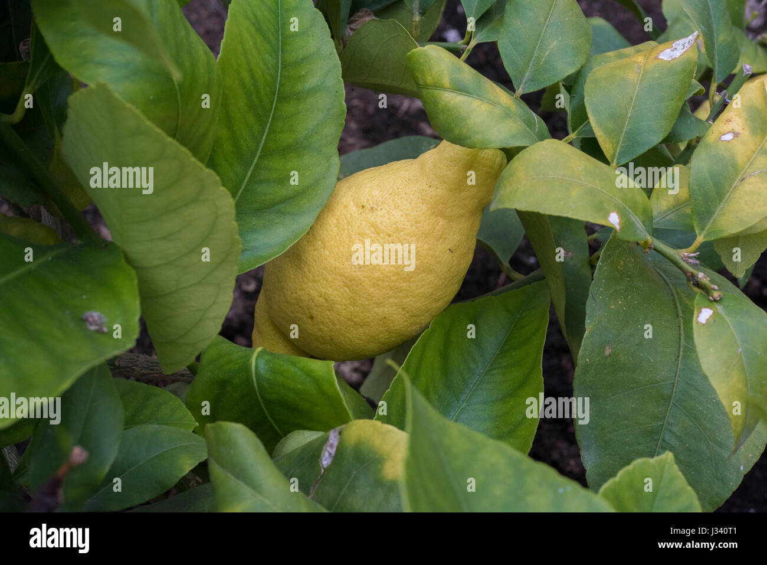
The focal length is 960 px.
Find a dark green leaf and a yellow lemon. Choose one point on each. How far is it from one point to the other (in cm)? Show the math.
Dark green leaf: pixel (478, 472), depth ≈ 24.8 cm
Yellow lemon: pixel (377, 256), depth ≈ 34.8 cm
Difference in the image plane ≈ 6.4 cm
Depth difference = 34.8 - 24.8 = 10.0 cm
Straight-line distance = √(difference in the image plane² + depth difference²) = √(6.4² + 10.0²) = 11.9 cm
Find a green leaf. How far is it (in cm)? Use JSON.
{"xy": [160, 221], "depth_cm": 28.1}
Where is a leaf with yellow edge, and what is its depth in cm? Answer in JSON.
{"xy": [573, 190], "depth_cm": 30.8}
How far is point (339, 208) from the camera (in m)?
0.36
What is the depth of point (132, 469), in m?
0.32
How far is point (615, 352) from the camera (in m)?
0.34
